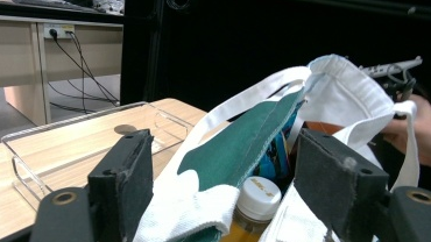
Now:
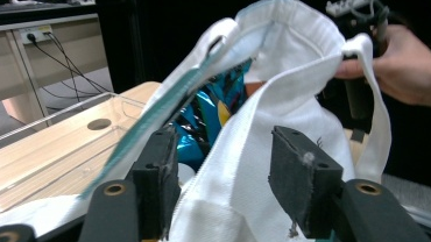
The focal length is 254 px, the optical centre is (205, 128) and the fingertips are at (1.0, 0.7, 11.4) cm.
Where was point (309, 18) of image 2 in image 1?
[356, 76]
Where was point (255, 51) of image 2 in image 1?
[304, 94]
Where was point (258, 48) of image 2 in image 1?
[306, 92]
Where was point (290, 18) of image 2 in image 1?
[339, 73]
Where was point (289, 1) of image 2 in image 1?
[341, 60]
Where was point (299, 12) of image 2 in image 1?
[348, 70]
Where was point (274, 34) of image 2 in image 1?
[322, 83]
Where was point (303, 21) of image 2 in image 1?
[350, 78]
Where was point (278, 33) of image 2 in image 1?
[326, 83]
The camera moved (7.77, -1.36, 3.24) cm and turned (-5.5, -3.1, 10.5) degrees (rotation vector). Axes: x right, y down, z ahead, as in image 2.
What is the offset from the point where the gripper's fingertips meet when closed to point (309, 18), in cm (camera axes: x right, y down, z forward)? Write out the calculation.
Same point in image 1: (356, 76)
Lens distortion: small
With the camera's turn undone = (356, 76) rotated by (5.5, 3.1, -10.5) degrees = (365, 18)
Shift in x = 365 - 309 = 56 px
Pixels from centre = 365 - 205 = 160 px
Depth = (focal length * move right - pixels from centre * move ahead) / shift = (254 * 7.77 - 160 * 3.24) / 56 = (1973.58 - 518.4) / 56 = 1455.18 / 56 = 26.0 cm
Right of the camera ~ 10.7 cm
Down from the camera ~ -11.4 cm
Offset = (right, down, depth) - fingertips = (10.7, -11.4, 26.0) - (1.0, 0.7, 11.4) = (9.7, -12.1, 14.6) cm
Between the fingers? no
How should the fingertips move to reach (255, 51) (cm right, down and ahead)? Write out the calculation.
Same point in image 1: (304, 94)
Lens distortion: small
With the camera's turn undone = (304, 94) rotated by (5.5, 3.1, -10.5) degrees = (312, 48)
Shift in x = 312 - 255 = 57 px
Pixels from centre = 312 - 205 = 107 px
Depth = (focal length * move right - pixels from centre * move ahead) / shift = (254 * 7.77 - 107 * 3.24) / 57 = (1973.58 - 346.68) / 57 = 1626.9 / 57 = 28.5 cm
Right of the camera = (x - centre x) * depth / focal length = (255 - 205) * 28.5 / 254 = 5.6 cm
Down from the camera = (y - centre y) * depth / focal length = (51 - 128) * 28.5 / 254 = -8.6 cm
Offset = (right, down, depth) - fingertips = (5.6, -8.6, 28.5) - (1.0, 0.7, 11.4) = (4.6, -9.3, 17.1) cm
Between the fingers? no
